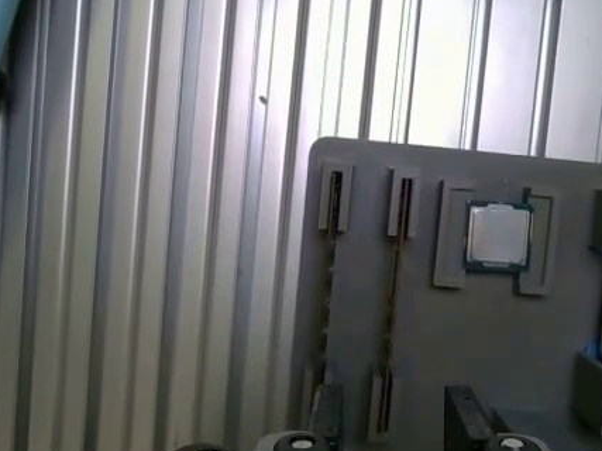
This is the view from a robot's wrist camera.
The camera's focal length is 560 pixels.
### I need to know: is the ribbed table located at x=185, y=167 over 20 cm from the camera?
yep

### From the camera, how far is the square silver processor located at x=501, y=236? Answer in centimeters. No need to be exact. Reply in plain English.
Looks like 28 cm.

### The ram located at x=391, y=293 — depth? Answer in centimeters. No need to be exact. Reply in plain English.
It's about 30 cm away.

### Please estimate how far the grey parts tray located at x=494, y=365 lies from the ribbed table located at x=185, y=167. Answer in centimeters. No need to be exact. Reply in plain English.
~20 cm

